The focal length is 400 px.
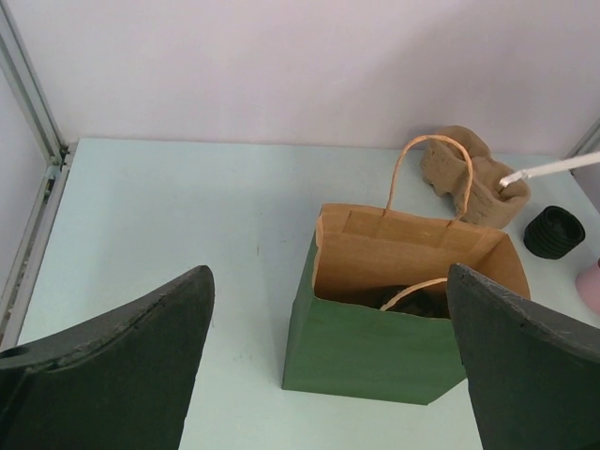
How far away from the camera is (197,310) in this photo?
5.23 inches

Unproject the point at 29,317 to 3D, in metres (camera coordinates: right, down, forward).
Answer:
(-0.366, 0.126, 0.575)

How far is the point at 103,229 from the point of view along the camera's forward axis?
0.68 m

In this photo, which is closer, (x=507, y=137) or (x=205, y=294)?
(x=205, y=294)

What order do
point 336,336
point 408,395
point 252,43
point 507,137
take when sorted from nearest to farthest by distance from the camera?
1. point 336,336
2. point 408,395
3. point 252,43
4. point 507,137

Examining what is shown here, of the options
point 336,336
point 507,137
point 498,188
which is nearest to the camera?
point 336,336

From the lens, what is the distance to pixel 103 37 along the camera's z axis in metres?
0.65

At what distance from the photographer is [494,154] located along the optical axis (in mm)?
947

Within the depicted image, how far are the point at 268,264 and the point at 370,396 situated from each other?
0.852ft

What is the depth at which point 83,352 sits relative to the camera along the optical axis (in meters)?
0.08

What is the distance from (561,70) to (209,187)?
74.8 cm

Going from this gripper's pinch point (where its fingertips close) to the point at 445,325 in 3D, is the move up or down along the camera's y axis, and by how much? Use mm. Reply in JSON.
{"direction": "down", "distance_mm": 75}

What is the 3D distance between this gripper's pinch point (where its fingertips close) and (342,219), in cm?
28.3

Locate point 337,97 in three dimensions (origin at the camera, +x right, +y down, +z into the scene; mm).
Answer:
(73, -249, 782)

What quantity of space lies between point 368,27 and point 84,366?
721 mm

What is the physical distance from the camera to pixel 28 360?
69 mm

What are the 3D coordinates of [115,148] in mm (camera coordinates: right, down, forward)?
(-345, -144, 789)

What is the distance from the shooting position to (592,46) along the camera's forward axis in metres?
0.75

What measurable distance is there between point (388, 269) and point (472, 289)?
1.258 ft

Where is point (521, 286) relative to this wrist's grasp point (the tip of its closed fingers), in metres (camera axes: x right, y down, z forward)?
(0.214, 0.044, 0.240)

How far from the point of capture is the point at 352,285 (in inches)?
20.89

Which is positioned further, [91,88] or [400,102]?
[400,102]

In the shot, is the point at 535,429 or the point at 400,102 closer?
the point at 535,429

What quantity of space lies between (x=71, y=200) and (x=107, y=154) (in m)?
0.12

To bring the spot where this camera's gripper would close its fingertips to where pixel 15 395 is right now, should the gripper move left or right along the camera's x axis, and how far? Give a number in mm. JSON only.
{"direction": "left", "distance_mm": 51}

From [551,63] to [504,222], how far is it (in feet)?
1.15

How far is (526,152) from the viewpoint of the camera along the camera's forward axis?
0.97 meters
